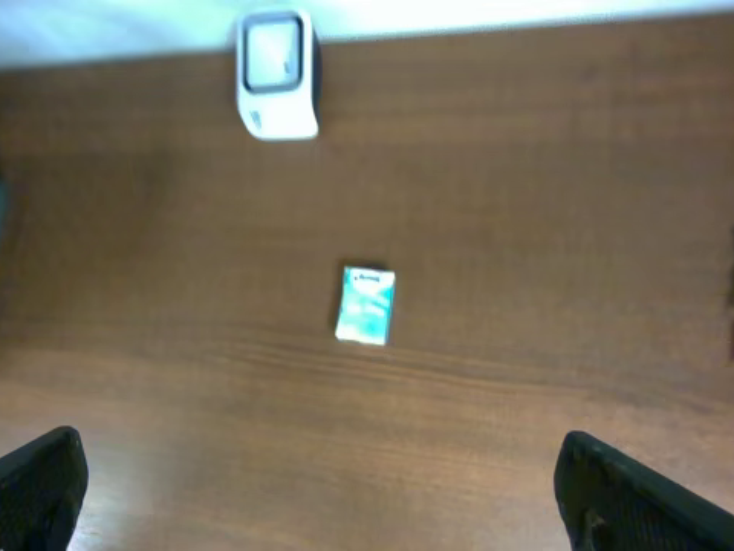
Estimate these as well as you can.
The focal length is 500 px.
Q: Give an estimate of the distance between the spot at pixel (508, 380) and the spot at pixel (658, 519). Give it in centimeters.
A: 44.7 cm.
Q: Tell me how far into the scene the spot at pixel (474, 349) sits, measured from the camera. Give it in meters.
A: 0.515 m.
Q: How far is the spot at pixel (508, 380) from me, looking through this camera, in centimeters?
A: 50.3 cm.
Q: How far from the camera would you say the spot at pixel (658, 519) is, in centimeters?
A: 7.2 cm.
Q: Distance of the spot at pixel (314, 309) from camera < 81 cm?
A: Yes.
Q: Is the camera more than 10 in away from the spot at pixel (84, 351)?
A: Yes.
